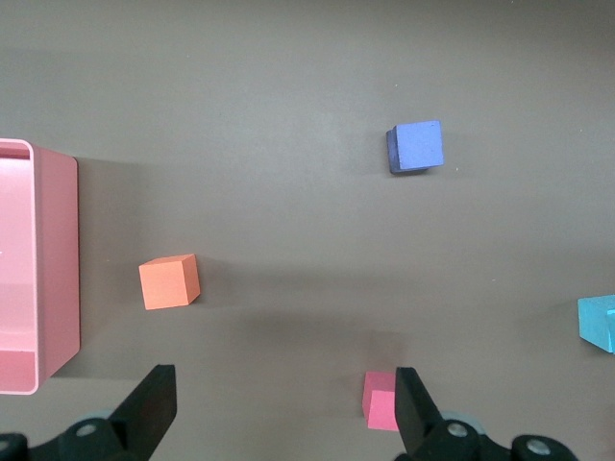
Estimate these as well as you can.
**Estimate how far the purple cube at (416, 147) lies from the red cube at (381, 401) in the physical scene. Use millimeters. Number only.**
353

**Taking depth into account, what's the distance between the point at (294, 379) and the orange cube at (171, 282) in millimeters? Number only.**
242

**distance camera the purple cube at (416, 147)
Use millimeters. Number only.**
483

